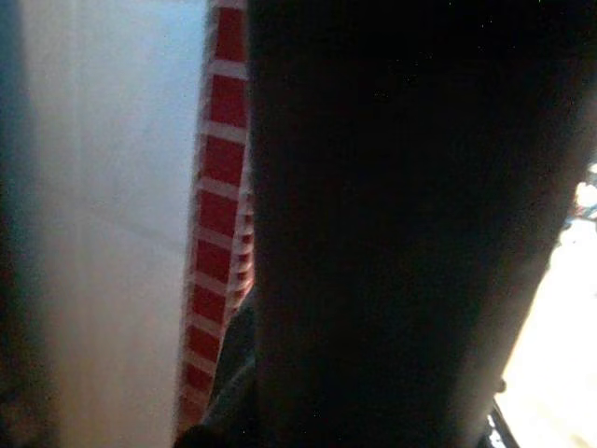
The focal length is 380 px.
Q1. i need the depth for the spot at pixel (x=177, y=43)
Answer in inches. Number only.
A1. 12.7

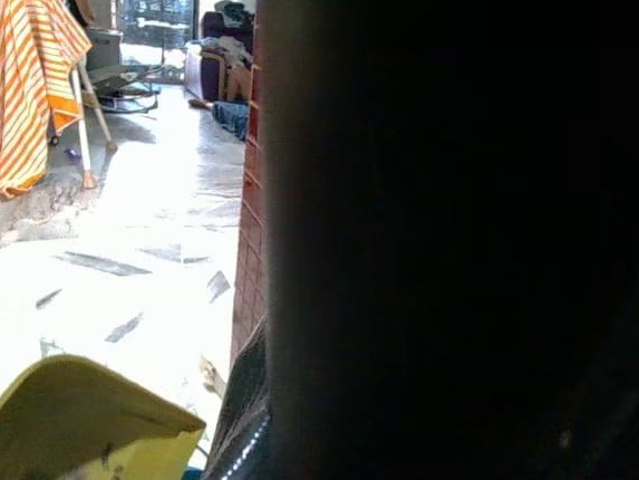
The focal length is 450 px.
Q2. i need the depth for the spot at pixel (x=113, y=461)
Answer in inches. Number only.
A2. 24.7

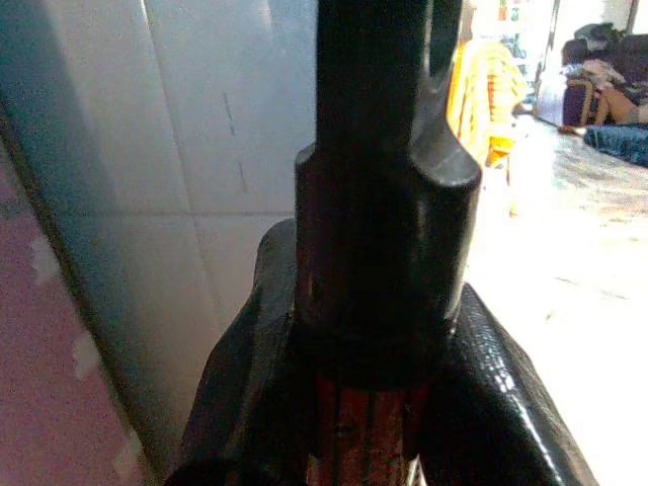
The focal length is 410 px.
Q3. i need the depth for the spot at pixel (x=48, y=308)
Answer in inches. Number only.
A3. 13.5

